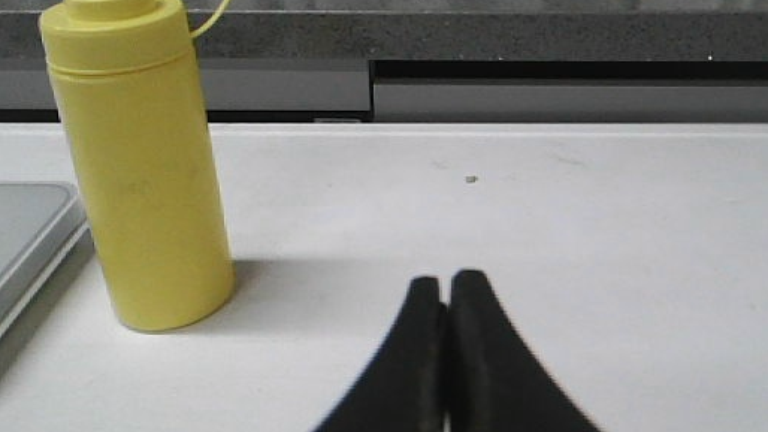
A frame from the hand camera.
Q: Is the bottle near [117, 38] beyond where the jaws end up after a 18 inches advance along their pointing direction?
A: nope
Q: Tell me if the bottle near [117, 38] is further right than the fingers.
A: nope
